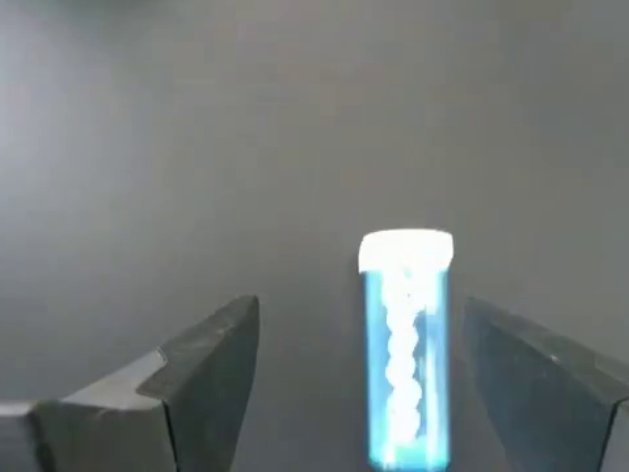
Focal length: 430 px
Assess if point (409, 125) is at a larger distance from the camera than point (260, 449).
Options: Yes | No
Yes
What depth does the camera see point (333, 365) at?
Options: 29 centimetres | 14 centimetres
14 centimetres
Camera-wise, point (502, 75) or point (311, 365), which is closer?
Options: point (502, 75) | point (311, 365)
point (311, 365)
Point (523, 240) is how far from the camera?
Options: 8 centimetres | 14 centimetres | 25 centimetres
14 centimetres
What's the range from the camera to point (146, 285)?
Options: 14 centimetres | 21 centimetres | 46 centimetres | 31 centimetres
14 centimetres
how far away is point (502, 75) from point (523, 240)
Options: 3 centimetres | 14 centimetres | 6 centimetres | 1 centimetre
6 centimetres
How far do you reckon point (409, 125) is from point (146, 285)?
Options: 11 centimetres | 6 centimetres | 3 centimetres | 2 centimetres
11 centimetres
